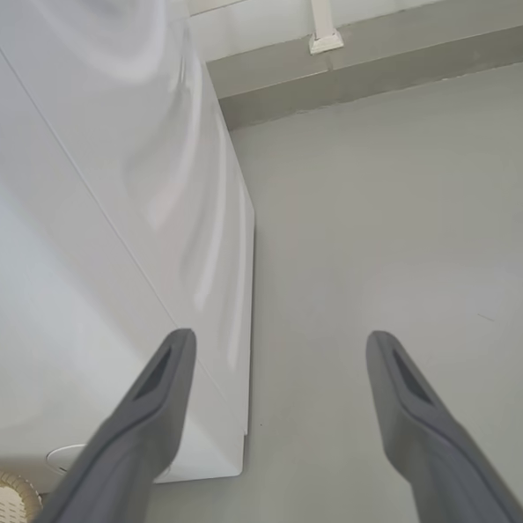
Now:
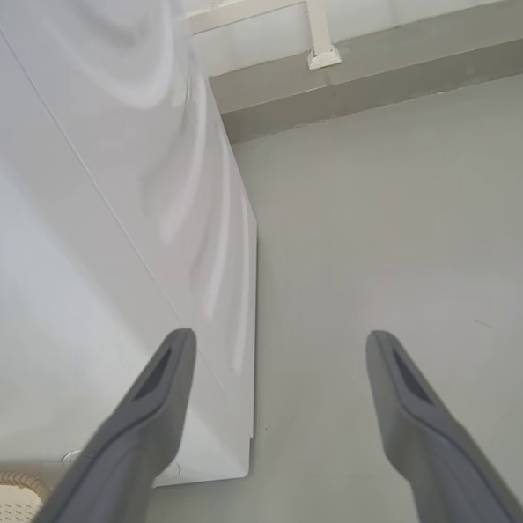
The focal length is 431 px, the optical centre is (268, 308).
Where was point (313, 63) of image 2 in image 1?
[314, 47]
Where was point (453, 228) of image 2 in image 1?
[456, 219]
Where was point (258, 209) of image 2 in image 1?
[256, 197]
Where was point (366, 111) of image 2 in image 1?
[368, 97]
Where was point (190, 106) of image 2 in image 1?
[185, 87]
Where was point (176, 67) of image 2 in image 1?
[170, 44]
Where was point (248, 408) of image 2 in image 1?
[243, 404]
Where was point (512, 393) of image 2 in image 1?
[517, 391]
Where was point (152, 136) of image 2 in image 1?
[142, 116]
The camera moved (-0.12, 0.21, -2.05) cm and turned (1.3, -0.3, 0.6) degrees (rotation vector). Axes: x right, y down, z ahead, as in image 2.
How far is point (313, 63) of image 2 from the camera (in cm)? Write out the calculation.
In image 1: (314, 47)
Lens distortion: small
Corrected for the turn = (314, 47) rotated by (-1.3, 0.3, -0.6) degrees = (313, 60)
Disparity in y = 60 − 63 = -3 px, too small to triangulate
Depth ≈ 99.3 cm
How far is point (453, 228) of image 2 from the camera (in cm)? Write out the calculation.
In image 1: (456, 219)
Lens distortion: small
Corrected for the turn = (456, 219) rotated by (-1.3, 0.3, -0.6) degrees = (457, 227)
Disparity in x = 457 − 453 = 4 px, too small to triangulate
Depth ≈ 64.8 cm
